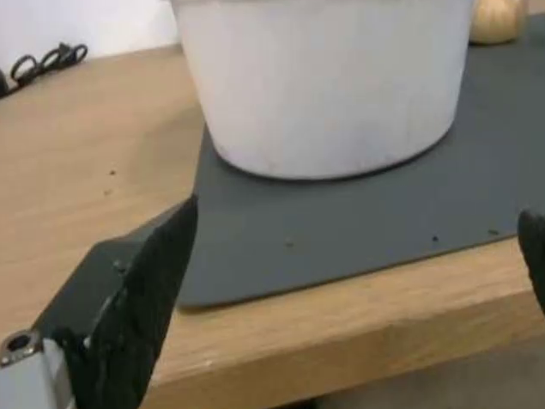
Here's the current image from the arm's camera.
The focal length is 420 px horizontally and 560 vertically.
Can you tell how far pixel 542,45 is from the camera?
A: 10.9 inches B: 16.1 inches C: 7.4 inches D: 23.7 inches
B

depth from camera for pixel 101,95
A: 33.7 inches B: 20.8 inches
B

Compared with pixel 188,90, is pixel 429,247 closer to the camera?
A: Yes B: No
A

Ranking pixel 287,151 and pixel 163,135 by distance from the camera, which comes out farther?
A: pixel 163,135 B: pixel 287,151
A

